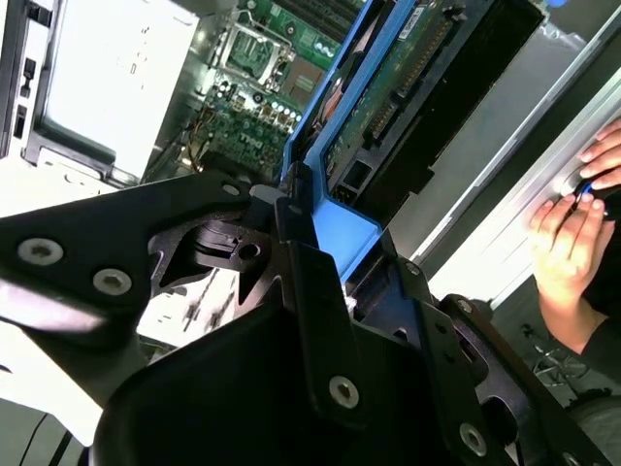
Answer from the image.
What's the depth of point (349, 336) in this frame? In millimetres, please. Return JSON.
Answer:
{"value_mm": 78}
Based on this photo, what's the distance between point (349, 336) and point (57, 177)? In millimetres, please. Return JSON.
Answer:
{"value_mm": 292}
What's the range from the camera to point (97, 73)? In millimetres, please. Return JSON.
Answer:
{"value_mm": 260}
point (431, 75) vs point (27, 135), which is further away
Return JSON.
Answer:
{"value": "point (27, 135)"}
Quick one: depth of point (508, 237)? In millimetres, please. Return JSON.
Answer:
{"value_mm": 530}
